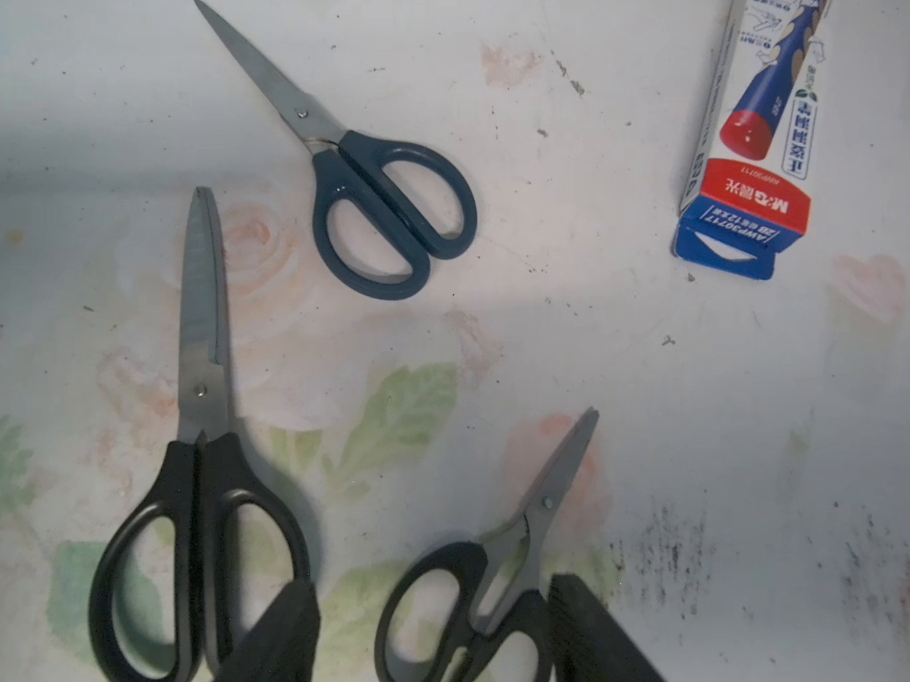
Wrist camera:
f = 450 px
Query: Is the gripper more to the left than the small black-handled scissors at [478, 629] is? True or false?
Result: true
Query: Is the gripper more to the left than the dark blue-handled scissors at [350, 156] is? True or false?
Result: false
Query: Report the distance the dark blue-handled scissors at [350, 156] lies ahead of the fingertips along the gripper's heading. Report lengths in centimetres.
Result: It's 14.1 cm.
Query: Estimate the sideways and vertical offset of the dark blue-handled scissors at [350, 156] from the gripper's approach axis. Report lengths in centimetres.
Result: You'd move 3.0 cm left and 6.6 cm up.
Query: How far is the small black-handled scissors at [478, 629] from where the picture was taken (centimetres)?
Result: About 15.4 cm.
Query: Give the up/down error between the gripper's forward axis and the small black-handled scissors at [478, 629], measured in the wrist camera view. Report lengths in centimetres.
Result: Just 6.5 cm down.
